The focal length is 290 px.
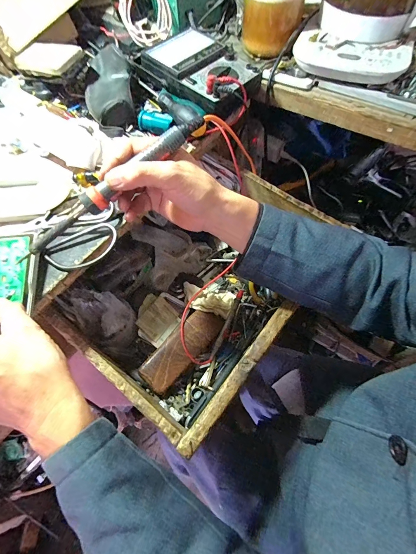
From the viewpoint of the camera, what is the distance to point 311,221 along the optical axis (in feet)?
1.17

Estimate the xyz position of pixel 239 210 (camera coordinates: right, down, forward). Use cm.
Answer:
(3.4, -7.3, 32.2)

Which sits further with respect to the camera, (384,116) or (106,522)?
(384,116)

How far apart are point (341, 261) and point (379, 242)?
6.8cm

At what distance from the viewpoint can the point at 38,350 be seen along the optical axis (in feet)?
0.82

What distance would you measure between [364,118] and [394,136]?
0.05 metres

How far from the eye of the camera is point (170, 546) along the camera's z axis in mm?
223

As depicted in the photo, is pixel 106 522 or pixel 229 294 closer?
pixel 106 522

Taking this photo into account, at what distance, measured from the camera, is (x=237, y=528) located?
44.6 centimetres

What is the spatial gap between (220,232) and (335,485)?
27.9 centimetres

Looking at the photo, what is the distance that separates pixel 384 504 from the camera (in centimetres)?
23.6

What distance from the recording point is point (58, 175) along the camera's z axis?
16.35 inches

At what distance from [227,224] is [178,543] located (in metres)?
0.29

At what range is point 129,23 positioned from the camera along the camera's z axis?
51.5 cm

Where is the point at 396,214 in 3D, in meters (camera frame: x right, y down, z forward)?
(0.444, -0.148, 0.691)

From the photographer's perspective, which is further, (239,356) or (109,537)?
(239,356)

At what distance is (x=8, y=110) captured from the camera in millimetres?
461

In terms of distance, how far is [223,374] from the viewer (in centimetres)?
45.8

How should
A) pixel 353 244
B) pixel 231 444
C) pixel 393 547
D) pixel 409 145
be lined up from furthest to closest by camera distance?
pixel 231 444 > pixel 409 145 > pixel 353 244 > pixel 393 547

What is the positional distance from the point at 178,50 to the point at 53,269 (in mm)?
424

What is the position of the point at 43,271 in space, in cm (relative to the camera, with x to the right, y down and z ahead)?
(-19.8, -0.7, 35.3)

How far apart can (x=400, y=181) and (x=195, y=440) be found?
0.78m

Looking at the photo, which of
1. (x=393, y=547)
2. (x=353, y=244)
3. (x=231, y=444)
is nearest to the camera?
(x=393, y=547)
